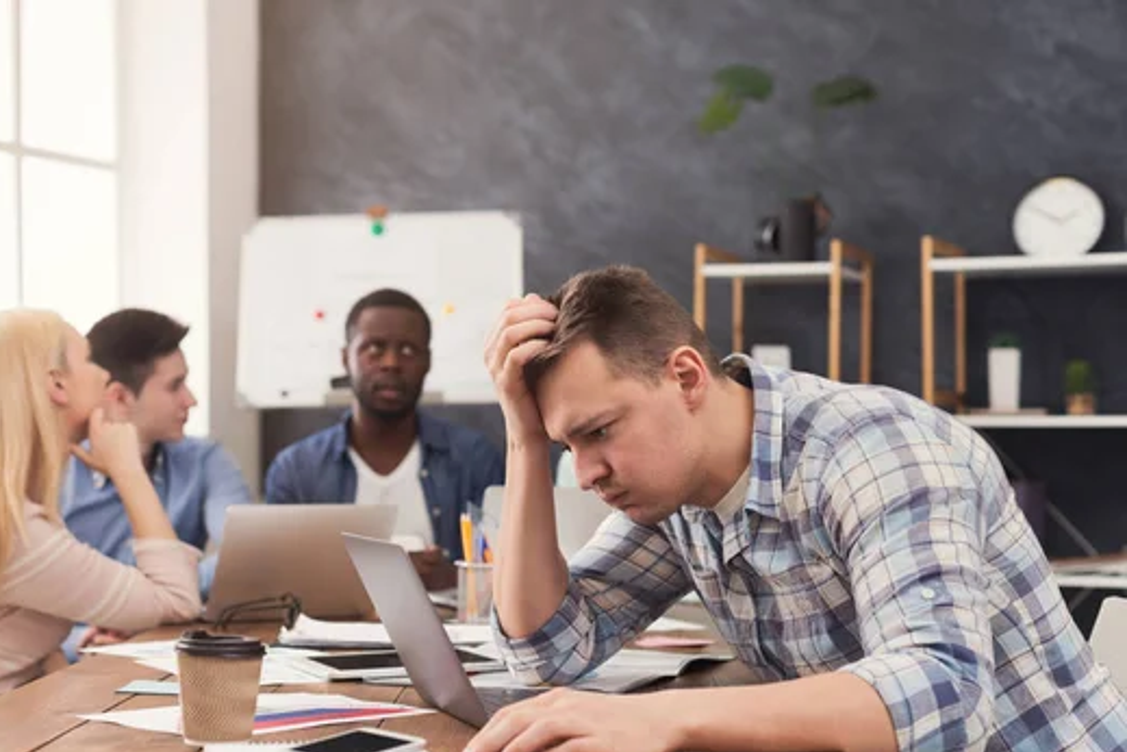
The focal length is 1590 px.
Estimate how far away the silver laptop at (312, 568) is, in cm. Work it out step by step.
Edge pixels: (221, 535), (391, 537)
Actual size: about 27.9 cm
Size in pixels = sqrt((391 - 221)^2 + (537 - 535)^2) = 170 px
Distance = focal length * actual size / size in pixels = 1590 * 27.9 / 170 = 260.9 cm
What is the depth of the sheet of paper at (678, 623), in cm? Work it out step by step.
Edge pixels: (648, 626), (705, 626)
Actual size: about 9.1 cm
Size in pixels = 705 - 648 = 57 px
Distance = focal length * actual size / size in pixels = 1590 * 9.1 / 57 = 253.8 cm
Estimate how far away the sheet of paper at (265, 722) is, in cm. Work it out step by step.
Edge pixels: (86, 713), (424, 713)
Actual size: about 34.5 cm
Size in pixels = 424 - 86 = 338 px
Distance = focal length * actual size / size in pixels = 1590 * 34.5 / 338 = 162.3 cm
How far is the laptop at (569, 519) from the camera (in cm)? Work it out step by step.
Edge pixels: (482, 501), (608, 514)
Actual size: about 22.8 cm
Size in pixels = sqrt((608 - 482)^2 + (514 - 501)^2) = 127 px
Distance = focal length * actual size / size in pixels = 1590 * 22.8 / 127 = 285.4 cm
